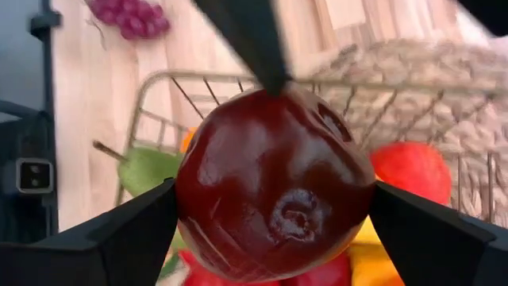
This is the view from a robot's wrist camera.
- Taking the camera as the origin, where is the dark red apple? Express it as x, y, z in cm along x right, y down, z forward.
= 0.6, 1.3, 7.8
- Write the position of the green pear relative to the camera as x, y, z, in cm, using the axes x right, y down, z forward.
= -6.9, 1.8, 16.6
